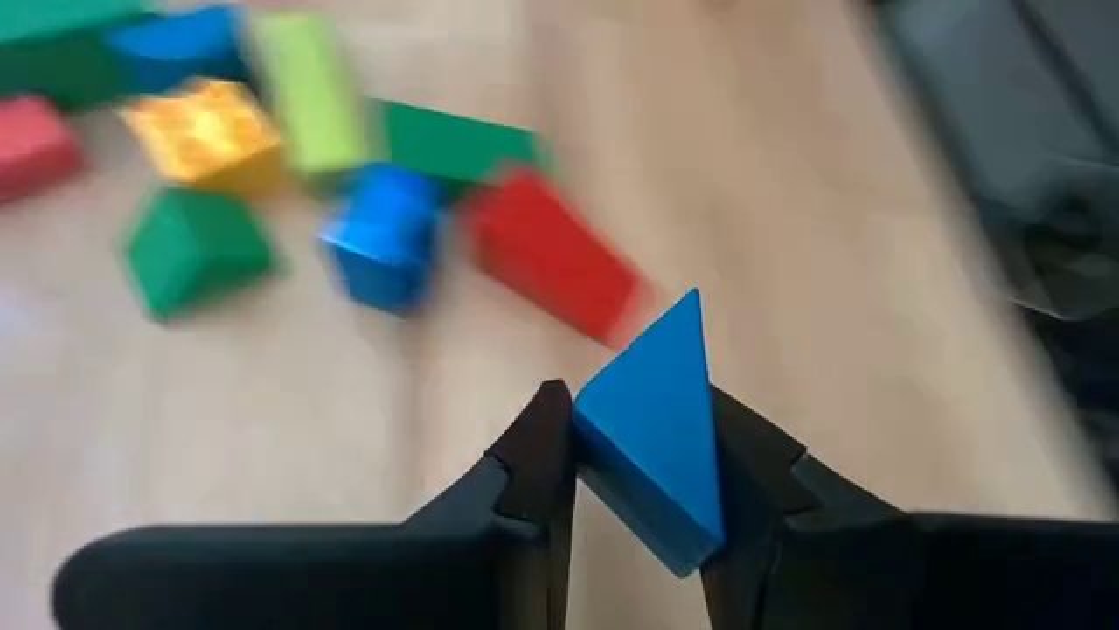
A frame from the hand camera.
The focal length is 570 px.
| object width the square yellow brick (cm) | 3.5 |
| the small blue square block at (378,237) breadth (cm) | 2.9 |
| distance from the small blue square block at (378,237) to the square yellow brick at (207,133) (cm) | 7.0 |
